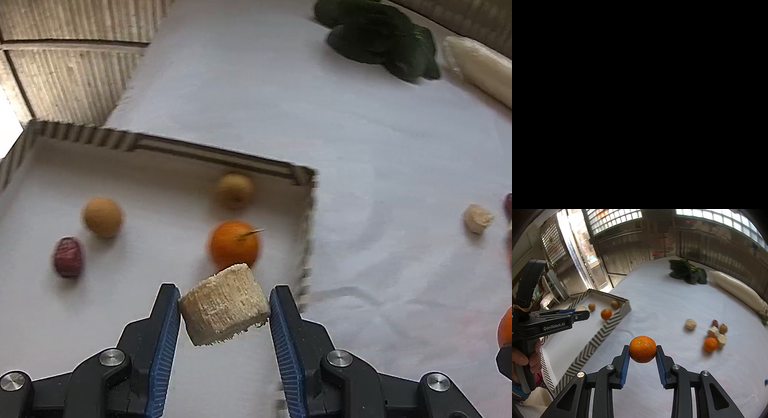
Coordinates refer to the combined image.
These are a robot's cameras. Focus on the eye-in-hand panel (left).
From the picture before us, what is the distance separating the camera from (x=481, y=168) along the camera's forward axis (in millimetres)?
303

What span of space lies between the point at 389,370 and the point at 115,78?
34.14 inches

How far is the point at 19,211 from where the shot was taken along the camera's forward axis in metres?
0.208

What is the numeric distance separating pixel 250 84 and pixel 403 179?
168 millimetres

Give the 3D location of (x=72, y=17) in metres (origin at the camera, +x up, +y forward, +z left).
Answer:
(0.465, 0.624, 0.427)

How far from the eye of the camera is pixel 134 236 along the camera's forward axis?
0.214m

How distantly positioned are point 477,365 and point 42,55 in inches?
42.33

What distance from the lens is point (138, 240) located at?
0.697 feet

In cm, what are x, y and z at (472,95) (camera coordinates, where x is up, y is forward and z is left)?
(15.6, 37.7, -30.4)

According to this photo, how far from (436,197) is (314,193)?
0.141 meters

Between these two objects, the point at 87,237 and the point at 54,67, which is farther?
the point at 54,67

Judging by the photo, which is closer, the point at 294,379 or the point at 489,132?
the point at 294,379

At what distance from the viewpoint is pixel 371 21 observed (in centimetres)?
34.8

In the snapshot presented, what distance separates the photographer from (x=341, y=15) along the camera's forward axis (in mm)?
358

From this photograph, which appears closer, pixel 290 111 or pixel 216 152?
pixel 216 152

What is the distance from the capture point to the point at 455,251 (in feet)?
0.802

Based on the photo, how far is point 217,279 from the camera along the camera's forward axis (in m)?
0.107

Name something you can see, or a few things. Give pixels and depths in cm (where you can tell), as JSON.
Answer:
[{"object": "brown round fruit", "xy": [234, 189], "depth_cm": 21.9}, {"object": "white radish", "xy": [510, 94]}, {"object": "dark red date", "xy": [68, 256], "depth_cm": 18.3}, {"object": "orange", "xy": [233, 243], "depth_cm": 18.9}]
